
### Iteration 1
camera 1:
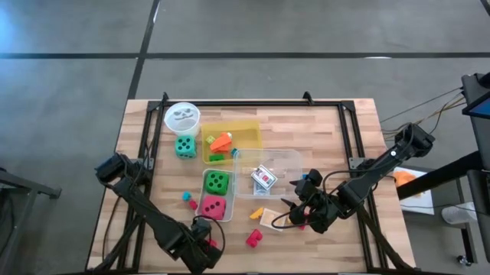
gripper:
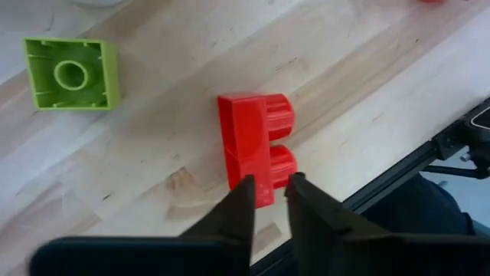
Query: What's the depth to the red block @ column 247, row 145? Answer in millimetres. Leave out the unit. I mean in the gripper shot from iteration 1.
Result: 128

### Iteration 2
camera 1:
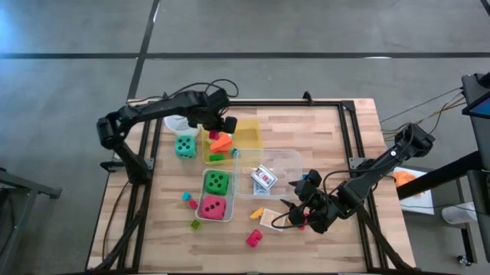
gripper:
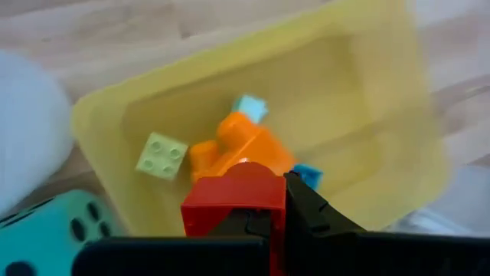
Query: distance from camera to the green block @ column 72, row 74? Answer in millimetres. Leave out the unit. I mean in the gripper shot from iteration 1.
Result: 119
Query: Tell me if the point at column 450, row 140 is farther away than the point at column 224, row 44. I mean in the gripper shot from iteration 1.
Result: Yes.
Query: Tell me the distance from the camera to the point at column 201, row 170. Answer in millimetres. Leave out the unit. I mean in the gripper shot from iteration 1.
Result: 162
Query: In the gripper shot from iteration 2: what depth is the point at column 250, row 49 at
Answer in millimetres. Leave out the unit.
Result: 231
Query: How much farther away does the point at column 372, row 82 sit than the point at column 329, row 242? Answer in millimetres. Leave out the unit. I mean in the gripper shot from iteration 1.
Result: 112
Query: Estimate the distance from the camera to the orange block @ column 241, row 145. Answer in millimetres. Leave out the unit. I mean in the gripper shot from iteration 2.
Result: 177
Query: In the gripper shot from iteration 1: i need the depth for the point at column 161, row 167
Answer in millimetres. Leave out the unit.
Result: 155
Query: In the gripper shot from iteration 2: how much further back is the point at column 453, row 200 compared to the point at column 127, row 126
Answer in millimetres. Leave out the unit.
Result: 97
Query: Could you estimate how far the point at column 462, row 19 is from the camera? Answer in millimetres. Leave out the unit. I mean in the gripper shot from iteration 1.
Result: 174
